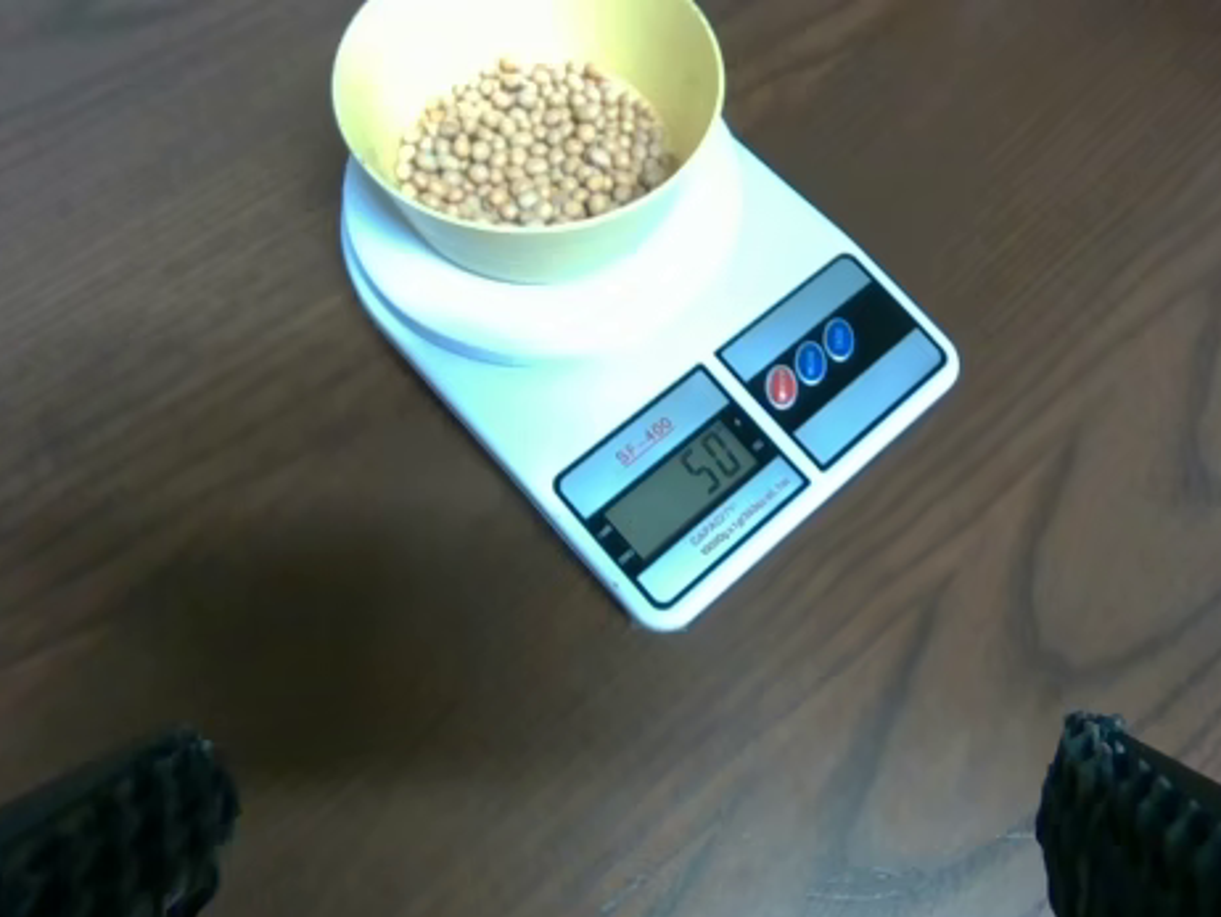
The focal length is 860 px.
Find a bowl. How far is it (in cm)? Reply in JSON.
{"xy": [421, 43], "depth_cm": 28.2}
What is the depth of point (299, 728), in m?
0.261
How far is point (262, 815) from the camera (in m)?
0.251
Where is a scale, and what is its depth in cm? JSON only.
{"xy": [680, 387], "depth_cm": 28.8}
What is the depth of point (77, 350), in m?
0.309
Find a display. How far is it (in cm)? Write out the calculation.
Position in the image: (704, 471)
Edges: (625, 536), (738, 441)
Size in the image = √((738 − 625)² + (536 − 441)²) = 148 px
Actual size ≈ 5.0 cm
Depth = focal length × actual size ÷ size in the image = 860 × 5.0 ÷ 148 = 29.1 cm
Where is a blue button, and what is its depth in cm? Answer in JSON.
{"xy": [839, 331], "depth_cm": 30.2}
